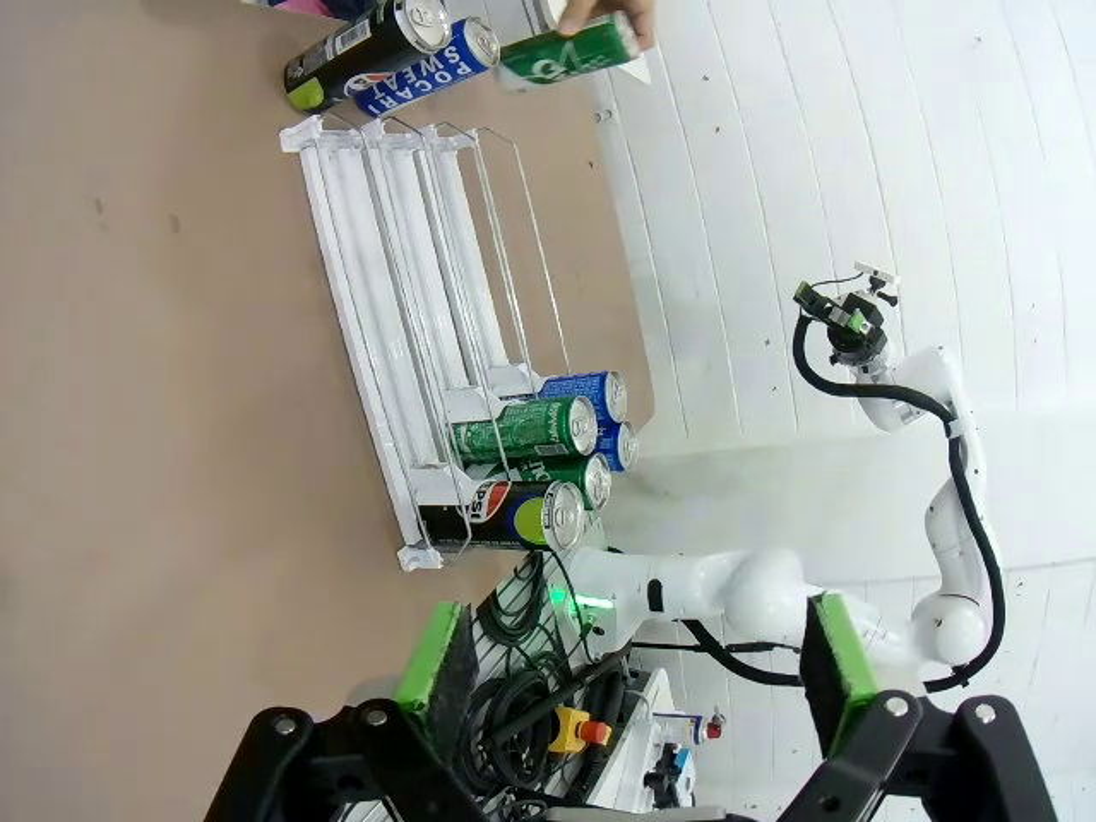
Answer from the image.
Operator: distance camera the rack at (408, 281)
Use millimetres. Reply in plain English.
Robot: The rack at (408, 281) is at a depth of 539 millimetres.
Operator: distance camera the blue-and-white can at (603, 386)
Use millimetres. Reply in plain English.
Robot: The blue-and-white can at (603, 386) is at a depth of 575 millimetres.
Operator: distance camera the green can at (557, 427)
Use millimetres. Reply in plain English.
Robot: The green can at (557, 427) is at a depth of 508 millimetres.
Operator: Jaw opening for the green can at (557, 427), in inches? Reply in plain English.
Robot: A grasp on the green can at (557, 427) requires a jaw opening of about 1.8 inches.
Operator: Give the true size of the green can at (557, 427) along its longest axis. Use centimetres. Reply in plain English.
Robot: From one end to the other, the green can at (557, 427) is roughly 13.0 centimetres.
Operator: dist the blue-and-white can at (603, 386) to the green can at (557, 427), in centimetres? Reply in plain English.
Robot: Straight-line distance, the blue-and-white can at (603, 386) to the green can at (557, 427): 8.9 centimetres.
